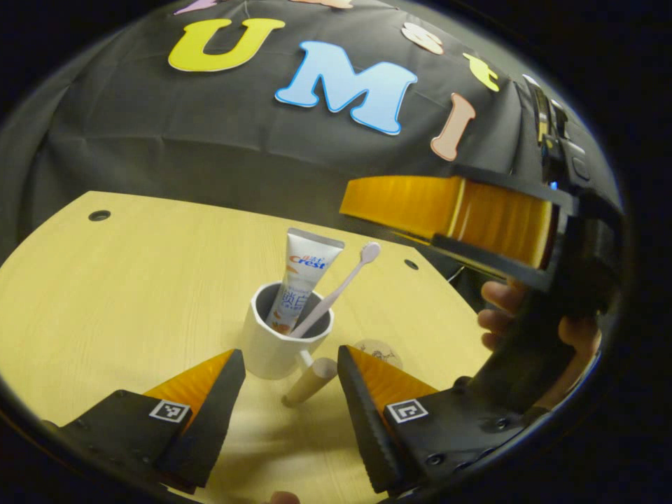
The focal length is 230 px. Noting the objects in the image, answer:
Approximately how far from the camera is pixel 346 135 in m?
0.59

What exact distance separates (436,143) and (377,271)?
0.58 metres

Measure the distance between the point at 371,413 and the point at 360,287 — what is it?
43.3cm

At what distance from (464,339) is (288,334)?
49.7 cm

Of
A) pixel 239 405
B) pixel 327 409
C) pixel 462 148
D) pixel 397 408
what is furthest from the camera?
pixel 462 148

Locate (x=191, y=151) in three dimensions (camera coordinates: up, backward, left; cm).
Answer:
(33.8, -48.3, 39.7)

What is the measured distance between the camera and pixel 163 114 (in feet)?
1.25

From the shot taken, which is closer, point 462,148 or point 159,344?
point 159,344

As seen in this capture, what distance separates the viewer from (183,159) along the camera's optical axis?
0.49 m

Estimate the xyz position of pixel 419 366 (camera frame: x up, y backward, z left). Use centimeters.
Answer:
(-23.7, -34.9, -16.8)

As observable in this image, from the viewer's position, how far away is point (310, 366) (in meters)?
0.17

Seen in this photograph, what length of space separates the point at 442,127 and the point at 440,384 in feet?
2.87

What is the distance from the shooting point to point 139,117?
34.8cm

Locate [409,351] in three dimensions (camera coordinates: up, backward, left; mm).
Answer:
(-211, -375, -150)

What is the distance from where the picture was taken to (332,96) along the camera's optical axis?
0.51 metres

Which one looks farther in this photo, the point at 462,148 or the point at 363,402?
the point at 462,148

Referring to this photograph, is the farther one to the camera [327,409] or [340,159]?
[340,159]

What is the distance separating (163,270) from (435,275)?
82.0 cm

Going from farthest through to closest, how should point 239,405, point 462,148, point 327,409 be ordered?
point 462,148, point 327,409, point 239,405

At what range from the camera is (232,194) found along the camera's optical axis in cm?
59.8

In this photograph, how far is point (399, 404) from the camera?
71 mm

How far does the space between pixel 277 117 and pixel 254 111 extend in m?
0.07

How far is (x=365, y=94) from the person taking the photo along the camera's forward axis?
52.3 cm
